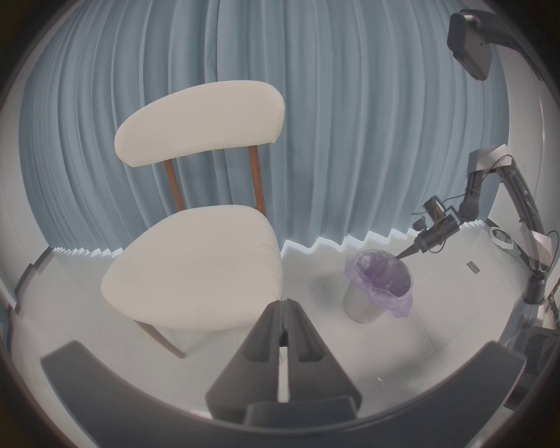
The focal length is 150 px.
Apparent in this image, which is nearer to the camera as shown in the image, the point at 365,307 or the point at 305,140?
the point at 365,307

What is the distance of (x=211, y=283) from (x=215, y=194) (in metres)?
0.57

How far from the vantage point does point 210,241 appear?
1.015 ft

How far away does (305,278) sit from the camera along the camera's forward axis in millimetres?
736

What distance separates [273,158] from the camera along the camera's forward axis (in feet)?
1.92

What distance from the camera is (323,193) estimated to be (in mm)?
798

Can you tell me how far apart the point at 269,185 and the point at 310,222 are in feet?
0.98

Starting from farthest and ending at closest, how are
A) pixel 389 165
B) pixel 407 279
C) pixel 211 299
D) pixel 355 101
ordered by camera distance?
pixel 389 165 → pixel 355 101 → pixel 407 279 → pixel 211 299

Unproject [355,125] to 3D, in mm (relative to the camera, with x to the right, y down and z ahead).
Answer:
(330, -438, 555)

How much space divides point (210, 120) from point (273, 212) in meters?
0.46

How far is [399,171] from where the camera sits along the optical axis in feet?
2.32

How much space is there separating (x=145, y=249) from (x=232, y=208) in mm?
262

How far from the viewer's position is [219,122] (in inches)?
13.72

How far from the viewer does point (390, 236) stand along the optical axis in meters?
0.98

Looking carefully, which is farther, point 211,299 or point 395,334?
point 395,334

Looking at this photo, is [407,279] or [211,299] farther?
[407,279]

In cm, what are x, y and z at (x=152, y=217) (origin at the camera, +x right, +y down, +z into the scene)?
(-73.2, -4.1, 69.3)

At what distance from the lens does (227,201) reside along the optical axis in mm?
674

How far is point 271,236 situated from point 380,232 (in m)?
0.92

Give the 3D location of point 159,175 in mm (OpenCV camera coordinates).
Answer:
(-577, -232, 577)

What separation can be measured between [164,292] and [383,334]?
0.74 meters

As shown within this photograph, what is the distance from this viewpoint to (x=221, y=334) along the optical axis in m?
0.49

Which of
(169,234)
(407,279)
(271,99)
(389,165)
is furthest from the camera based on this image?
(389,165)
